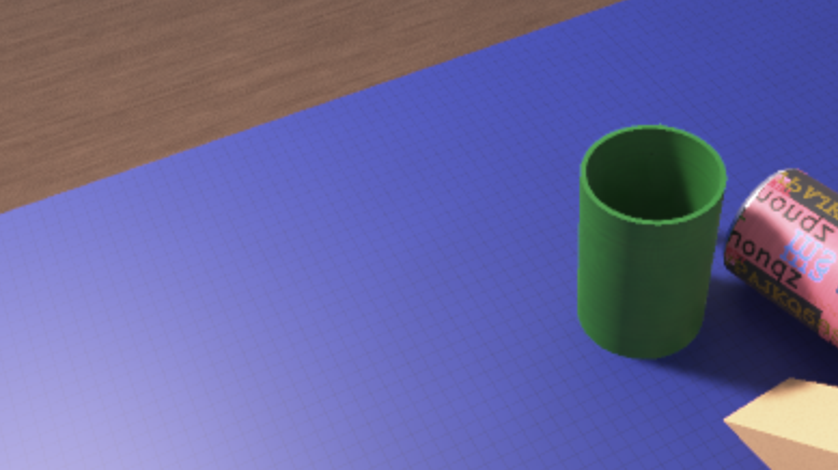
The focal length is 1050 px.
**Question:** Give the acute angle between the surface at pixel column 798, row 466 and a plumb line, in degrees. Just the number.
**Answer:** 0

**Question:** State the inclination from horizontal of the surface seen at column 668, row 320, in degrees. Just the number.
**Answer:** 90

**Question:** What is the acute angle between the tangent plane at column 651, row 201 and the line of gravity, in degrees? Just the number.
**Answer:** 0

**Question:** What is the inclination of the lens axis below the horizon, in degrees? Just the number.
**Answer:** 46

